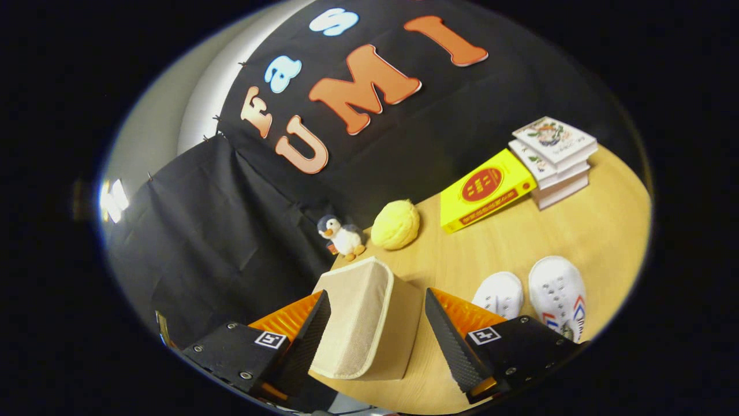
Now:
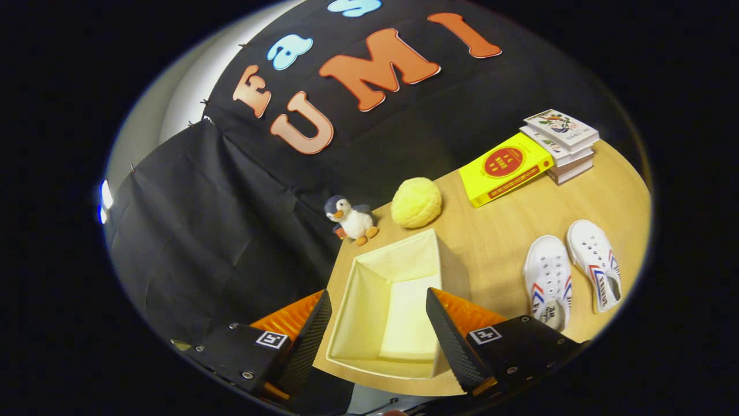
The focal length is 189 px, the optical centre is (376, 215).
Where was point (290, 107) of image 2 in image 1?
[289, 130]
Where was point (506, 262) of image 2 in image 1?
[461, 294]
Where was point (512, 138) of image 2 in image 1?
[496, 157]
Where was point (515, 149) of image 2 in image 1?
[495, 170]
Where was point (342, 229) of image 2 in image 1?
[333, 246]
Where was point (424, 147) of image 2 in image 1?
[413, 167]
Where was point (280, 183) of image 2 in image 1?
[287, 198]
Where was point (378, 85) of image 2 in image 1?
[362, 107]
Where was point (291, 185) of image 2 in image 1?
[296, 200]
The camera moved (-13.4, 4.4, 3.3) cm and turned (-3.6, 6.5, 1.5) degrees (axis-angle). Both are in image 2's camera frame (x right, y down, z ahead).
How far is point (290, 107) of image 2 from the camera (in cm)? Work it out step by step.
Same point in image 1: (289, 130)
Lens distortion: too large to triangulate
Estimated depth ≈ 66.8 cm
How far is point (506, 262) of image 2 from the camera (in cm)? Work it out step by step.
Same point in image 1: (461, 294)
Lens distortion: too large to triangulate
Estimated depth ≈ 31.0 cm
